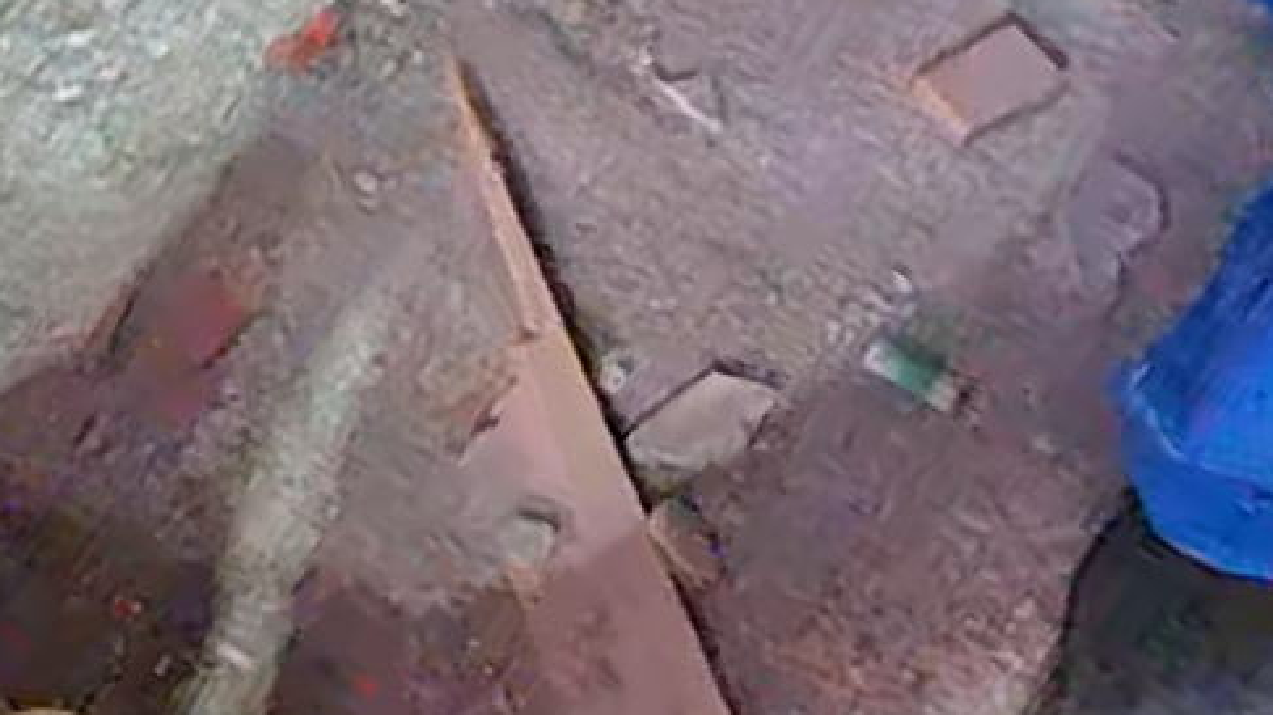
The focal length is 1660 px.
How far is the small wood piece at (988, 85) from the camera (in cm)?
46.7
